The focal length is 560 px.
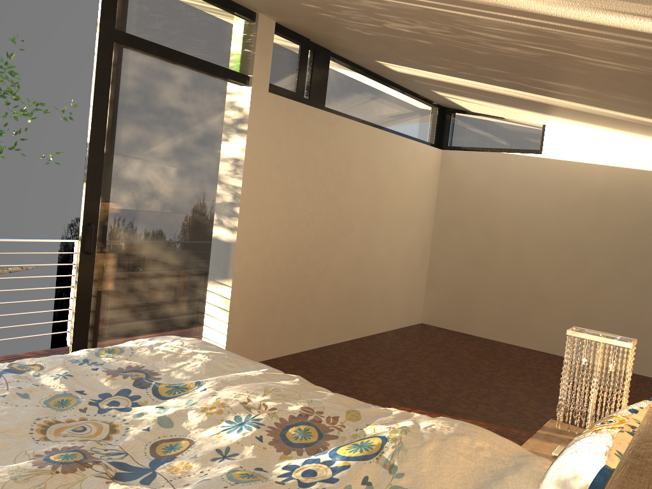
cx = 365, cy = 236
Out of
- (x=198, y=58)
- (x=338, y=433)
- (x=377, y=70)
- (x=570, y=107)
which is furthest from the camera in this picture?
(x=377, y=70)

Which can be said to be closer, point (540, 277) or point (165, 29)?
point (165, 29)

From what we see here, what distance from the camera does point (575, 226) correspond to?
5509mm

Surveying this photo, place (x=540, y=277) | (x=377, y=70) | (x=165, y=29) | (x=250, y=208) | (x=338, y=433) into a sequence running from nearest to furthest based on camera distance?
(x=338, y=433) → (x=165, y=29) → (x=250, y=208) → (x=377, y=70) → (x=540, y=277)

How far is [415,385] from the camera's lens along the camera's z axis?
13.5 feet

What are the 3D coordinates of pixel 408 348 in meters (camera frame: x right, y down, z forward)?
(0.39, 1.03, 5.17)

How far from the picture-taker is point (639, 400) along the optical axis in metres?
4.37

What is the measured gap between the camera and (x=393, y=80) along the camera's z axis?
5348mm

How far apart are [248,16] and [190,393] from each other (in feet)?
9.13

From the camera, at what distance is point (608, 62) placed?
9.40 feet

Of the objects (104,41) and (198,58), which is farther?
(198,58)

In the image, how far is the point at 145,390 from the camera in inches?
72.3

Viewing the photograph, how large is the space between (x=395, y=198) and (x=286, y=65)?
6.33ft

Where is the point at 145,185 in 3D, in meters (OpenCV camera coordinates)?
(-1.28, -0.29, 3.29)

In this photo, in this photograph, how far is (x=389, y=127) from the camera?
18.1ft

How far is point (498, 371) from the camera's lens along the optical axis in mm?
4738

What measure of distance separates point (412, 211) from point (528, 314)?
1593 millimetres

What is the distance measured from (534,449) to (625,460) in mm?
1731

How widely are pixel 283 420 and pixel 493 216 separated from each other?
470cm

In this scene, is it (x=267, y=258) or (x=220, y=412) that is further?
(x=267, y=258)

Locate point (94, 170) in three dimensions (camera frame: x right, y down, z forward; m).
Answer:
(-1.45, -0.35, 3.01)

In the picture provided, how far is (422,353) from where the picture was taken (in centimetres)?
504

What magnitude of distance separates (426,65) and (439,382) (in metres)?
2.37
